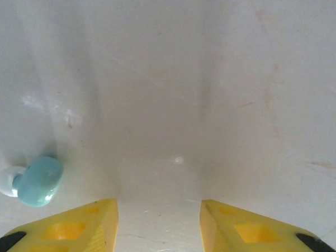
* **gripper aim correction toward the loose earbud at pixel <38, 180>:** left: 5 centimetres; up: 2 centimetres
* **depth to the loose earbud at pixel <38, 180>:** 8 centimetres
